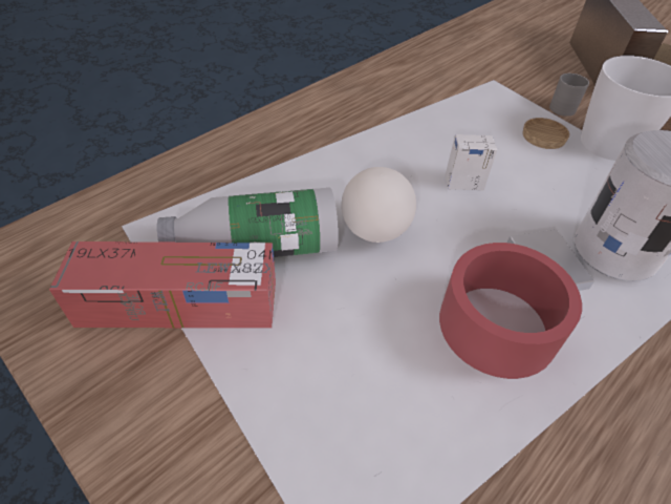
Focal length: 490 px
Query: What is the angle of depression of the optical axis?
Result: 48°
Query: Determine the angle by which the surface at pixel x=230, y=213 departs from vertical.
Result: 71°
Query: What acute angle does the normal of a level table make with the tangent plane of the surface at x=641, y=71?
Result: 4°
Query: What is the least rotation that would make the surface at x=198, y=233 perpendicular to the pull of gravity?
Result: 55°
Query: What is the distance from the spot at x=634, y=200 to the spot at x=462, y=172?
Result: 0.16 meters
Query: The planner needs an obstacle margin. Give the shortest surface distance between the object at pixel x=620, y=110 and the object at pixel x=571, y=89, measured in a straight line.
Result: 0.03 meters
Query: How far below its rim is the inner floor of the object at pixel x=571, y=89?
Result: 0.04 meters
